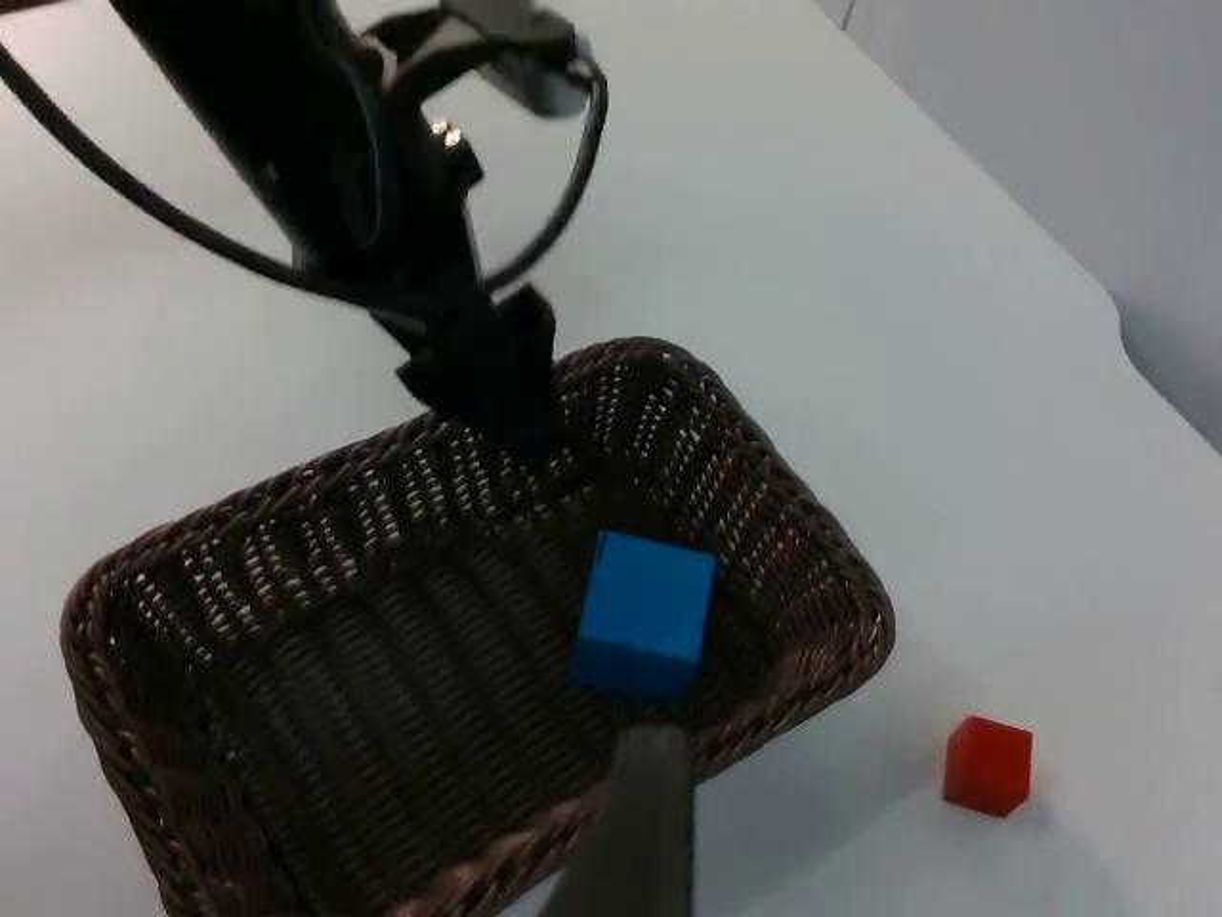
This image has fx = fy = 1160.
Looking through the camera, the small red cube is about 19.3 in away.
The estimated width of the small blue block is 1.9 in.
